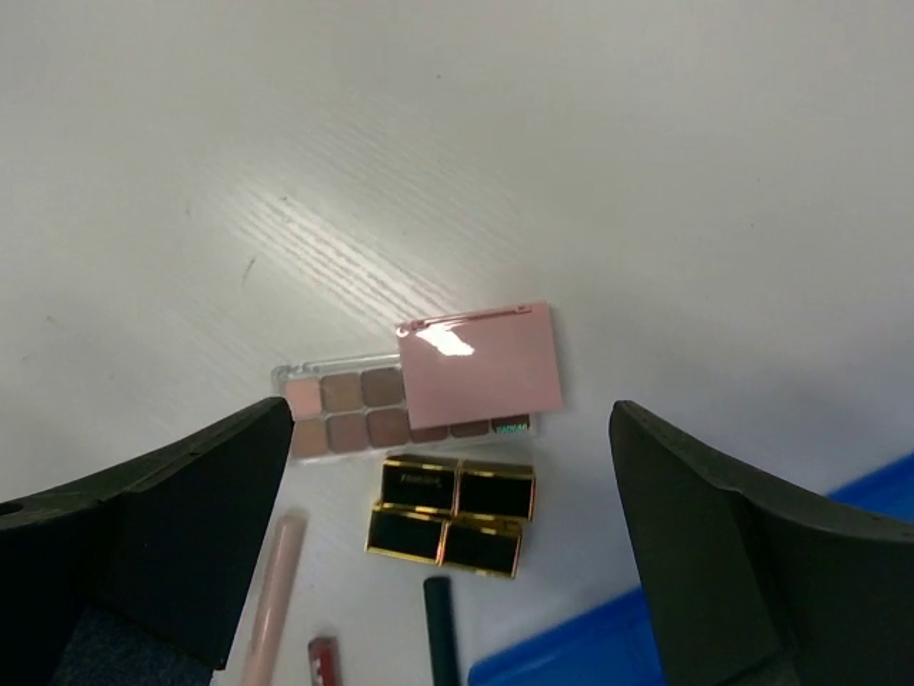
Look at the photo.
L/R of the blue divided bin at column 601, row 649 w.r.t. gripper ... right
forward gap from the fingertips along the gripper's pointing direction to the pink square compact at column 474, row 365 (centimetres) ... 8.0
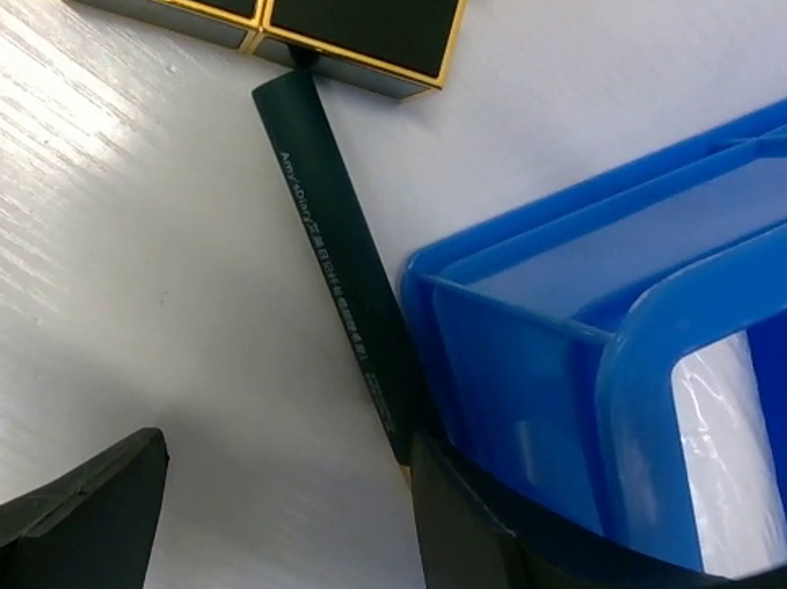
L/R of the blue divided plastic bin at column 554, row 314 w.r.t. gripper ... right
